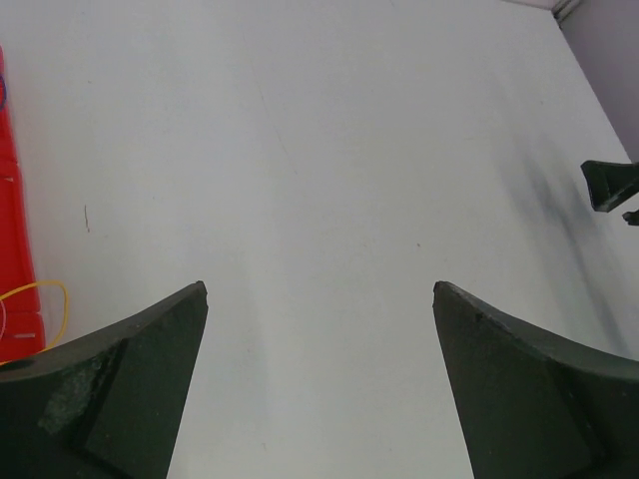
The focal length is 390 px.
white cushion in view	no
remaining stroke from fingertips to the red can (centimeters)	not in this picture
